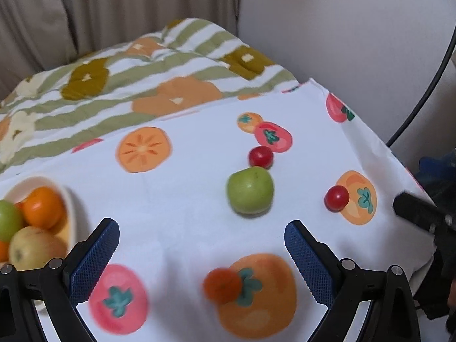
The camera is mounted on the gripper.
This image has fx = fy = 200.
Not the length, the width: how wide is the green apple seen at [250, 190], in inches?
2 inches
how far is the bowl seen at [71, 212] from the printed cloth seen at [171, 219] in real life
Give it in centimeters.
12 centimeters
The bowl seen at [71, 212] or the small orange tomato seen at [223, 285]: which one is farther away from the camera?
the bowl
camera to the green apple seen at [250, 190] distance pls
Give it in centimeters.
20 centimeters
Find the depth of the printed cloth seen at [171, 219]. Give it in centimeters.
22 centimeters
